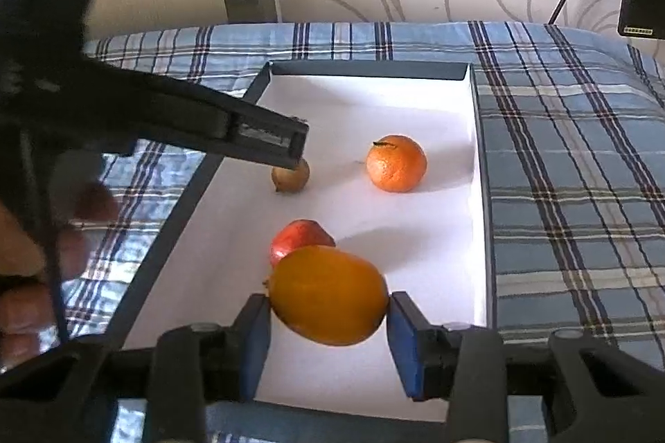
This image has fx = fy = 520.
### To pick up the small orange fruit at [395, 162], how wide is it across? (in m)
0.039

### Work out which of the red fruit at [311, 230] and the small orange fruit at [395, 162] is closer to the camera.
red fruit

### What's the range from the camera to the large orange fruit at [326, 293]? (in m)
0.134

